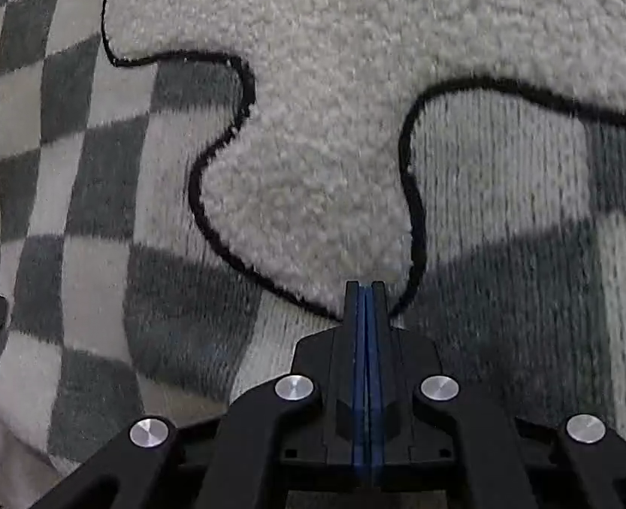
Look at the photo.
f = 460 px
What's the camera-distance offset of point [27, 82] beyond point [370, 202]?
Answer:
Looks like 3.7 inches.
Between point [97, 253] and point [382, 362], which is at greater depth?
Answer:
My answer is point [97, 253].
Could you tell me how far apart point [382, 362] and point [27, 82] really are?
Answer:
approx 9.2 inches
Quick check: how far is point [108, 334] from point [97, 253]?
Answer:
Roughly 1.2 inches in a straight line.
What's the as-the-crow-flies distance from point [582, 329] to point [370, 202]?
Answer:
2.3 inches
